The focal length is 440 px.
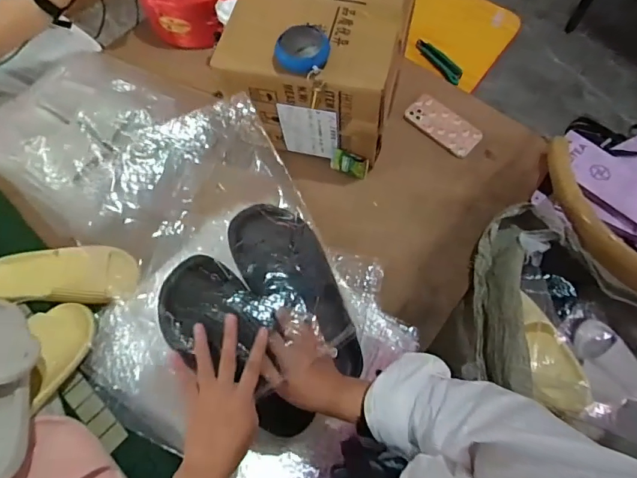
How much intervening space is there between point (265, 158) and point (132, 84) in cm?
45.6

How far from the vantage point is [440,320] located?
77.6 cm

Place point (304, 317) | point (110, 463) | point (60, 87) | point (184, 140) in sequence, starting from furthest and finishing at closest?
1. point (60, 87)
2. point (110, 463)
3. point (184, 140)
4. point (304, 317)

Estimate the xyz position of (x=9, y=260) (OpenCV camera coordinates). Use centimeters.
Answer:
(-51.4, 3.3, 78.5)

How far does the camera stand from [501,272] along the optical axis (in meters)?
0.732

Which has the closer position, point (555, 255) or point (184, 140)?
point (184, 140)

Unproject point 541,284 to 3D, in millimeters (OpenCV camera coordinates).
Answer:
(390, 79, 757)

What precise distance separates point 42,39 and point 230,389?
3.334 ft

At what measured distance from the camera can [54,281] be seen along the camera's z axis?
77.3cm

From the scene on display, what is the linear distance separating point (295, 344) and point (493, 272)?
39.7 centimetres

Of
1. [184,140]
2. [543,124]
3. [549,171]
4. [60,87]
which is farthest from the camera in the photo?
[543,124]

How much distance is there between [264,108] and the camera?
0.752 m

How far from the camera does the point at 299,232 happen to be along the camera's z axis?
0.582 meters

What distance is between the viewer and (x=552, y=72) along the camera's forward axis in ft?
4.673

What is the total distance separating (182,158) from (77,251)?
12.25 inches

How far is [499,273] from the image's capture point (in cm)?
73.3

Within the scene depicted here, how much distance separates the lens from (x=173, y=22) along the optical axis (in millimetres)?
938

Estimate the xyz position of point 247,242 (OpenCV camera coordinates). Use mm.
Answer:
(-90, 4, 575)

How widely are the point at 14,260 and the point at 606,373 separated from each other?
3.357 ft

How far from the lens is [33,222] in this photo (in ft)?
2.933

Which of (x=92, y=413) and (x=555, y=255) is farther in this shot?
(x=555, y=255)

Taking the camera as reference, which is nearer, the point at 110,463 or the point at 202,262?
the point at 202,262

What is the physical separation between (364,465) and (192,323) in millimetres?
240
